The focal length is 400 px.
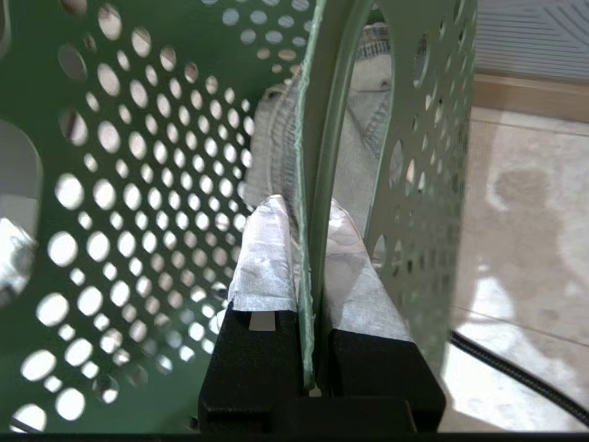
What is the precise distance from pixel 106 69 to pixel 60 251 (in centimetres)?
10.5

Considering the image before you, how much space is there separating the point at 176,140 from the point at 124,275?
0.330 ft

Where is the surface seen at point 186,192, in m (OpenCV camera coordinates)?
(-0.081, -0.021, 0.288)

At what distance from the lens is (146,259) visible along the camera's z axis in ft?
0.84

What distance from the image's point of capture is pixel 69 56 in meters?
0.19

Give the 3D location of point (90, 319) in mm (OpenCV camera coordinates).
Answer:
(-122, 58, 224)

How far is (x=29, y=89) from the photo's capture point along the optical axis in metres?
0.18

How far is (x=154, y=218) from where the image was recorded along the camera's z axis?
10.29 inches

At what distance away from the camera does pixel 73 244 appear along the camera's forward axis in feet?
0.70

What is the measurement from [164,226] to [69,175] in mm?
76

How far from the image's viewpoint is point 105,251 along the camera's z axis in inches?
9.07

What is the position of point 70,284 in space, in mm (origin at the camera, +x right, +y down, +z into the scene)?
(-127, 36, 213)

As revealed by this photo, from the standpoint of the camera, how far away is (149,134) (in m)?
0.25

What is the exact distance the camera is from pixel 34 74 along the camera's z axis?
0.595 feet

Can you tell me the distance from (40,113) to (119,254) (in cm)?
9.3

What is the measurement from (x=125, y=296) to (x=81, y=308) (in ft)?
0.10

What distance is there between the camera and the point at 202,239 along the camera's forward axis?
0.30 m
